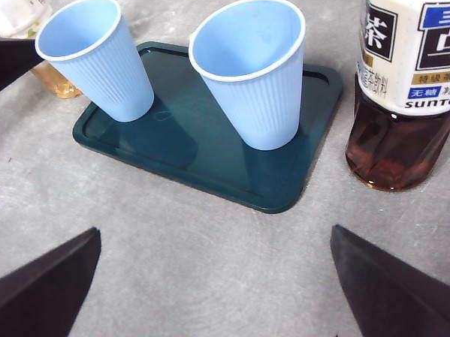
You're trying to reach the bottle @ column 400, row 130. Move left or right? right
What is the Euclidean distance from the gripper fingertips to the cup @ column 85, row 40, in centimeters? 30.1 cm
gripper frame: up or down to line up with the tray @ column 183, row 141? down
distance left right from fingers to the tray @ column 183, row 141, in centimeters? left: 3.3 cm
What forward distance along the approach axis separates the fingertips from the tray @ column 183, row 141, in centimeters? 22.5 cm
